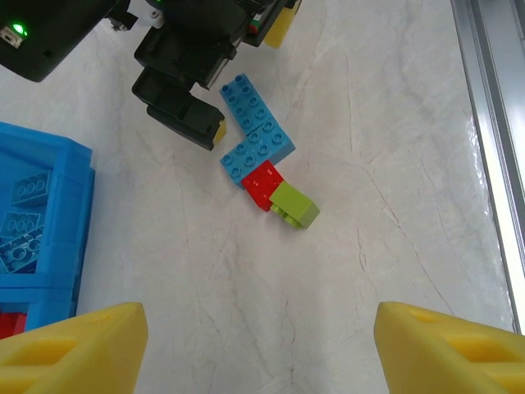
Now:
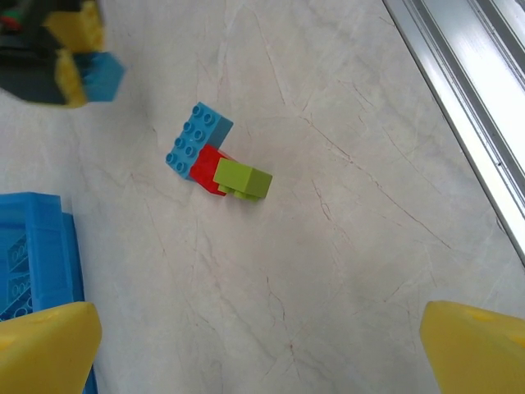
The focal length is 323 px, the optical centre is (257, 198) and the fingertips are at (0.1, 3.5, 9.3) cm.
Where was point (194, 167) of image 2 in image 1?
[248, 176]
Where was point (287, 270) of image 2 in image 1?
[309, 301]
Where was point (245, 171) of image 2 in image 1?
[305, 202]
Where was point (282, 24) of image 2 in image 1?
[371, 77]
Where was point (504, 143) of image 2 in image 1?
out of view
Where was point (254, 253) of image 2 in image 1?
[281, 274]
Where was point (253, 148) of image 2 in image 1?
[309, 179]
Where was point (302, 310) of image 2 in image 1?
[312, 341]
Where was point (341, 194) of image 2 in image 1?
[381, 251]
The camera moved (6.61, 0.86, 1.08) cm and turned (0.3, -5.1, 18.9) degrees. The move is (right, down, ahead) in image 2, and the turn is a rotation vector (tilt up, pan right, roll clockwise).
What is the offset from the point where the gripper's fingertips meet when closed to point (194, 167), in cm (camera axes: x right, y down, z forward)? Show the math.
In image 1: (248, 176)
Lens distortion: small
With the camera's turn undone = (248, 176) rotated by (-0.3, 5.1, -18.9) degrees = (270, 177)
Disparity in x = 270 - 194 = 76 px
Pixels from centre = 270 - 257 = 13 px
Depth = (focal length * move right - pixels from centre * move ahead) / disparity = (323 * 6.61 - 13 * 1.08) / 76 = (2135.03 - 14.04) / 76 = 2120.99 / 76 = 27.9 cm
Right of the camera = (x - centre x) * depth / focal length = (194 - 257) * 27.9 / 323 = -5.4 cm
Down from the camera = (y - centre y) * depth / focal length = (167 - 198) * 27.9 / 323 = -2.7 cm
Offset = (right, down, depth) - fingertips = (-5.4, -2.7, 27.9) - (0.1, 3.5, 9.3) = (-5.5, -6.2, 18.6) cm
If I closed now, would that point be between the fingertips? no
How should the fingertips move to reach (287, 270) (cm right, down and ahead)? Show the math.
In image 1: (309, 301)
Lens distortion: small
With the camera's turn undone = (309, 301) rotated by (-0.3, 5.1, -18.9) degrees = (370, 277)
Disparity in x = 370 - 287 = 83 px
Pixels from centre = 370 - 257 = 113 px
Depth = (focal length * move right - pixels from centre * move ahead) / disparity = (323 * 6.61 - 113 * 1.08) / 83 = (2135.03 - 122.04) / 83 = 2012.99 / 83 = 24.3 cm
Right of the camera = (x - centre x) * depth / focal length = (287 - 257) * 24.3 / 323 = 2.3 cm
Down from the camera = (y - centre y) * depth / focal length = (270 - 198) * 24.3 / 323 = 5.4 cm
Offset = (right, down, depth) - fingertips = (2.3, 5.4, 24.3) - (0.1, 3.5, 9.3) = (2.2, 1.9, 15.0) cm
If I closed now, would that point be between the fingertips? no
